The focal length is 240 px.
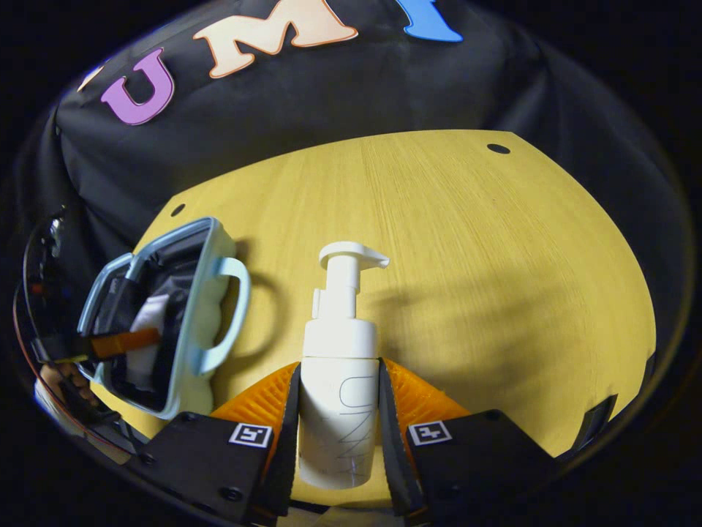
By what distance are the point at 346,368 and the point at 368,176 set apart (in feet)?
1.373

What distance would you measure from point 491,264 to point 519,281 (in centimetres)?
4.7

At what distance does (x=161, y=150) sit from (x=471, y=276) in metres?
0.896

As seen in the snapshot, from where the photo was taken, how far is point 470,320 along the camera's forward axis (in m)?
0.229

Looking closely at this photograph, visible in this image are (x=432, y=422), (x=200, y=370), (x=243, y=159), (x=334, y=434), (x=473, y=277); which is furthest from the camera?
(x=243, y=159)

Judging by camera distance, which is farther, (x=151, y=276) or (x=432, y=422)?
(x=151, y=276)

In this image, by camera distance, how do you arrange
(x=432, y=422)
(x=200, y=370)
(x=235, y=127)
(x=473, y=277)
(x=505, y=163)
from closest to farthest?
(x=432, y=422), (x=200, y=370), (x=473, y=277), (x=505, y=163), (x=235, y=127)

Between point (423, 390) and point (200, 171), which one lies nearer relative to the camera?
point (423, 390)

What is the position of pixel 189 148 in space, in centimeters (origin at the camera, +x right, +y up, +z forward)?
(-49.2, 41.1, 51.3)

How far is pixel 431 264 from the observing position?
0.286m

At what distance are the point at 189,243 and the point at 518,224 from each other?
54.0 centimetres

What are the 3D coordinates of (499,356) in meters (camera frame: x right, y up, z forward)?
(0.160, -0.109, 0.194)

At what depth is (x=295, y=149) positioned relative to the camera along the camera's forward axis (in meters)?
0.593

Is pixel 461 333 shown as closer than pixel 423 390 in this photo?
No

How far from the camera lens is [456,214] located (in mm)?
335

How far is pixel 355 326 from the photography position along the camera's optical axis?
0.125 meters

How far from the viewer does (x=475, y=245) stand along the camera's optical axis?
0.294 meters

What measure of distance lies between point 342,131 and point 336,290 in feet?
1.902

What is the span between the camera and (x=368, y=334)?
0.127 metres

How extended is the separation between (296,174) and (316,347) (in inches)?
19.15

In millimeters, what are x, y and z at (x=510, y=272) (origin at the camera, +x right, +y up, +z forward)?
(209, -12, 254)

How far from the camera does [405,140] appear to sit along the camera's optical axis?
0.516 metres

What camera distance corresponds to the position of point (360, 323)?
0.418ft
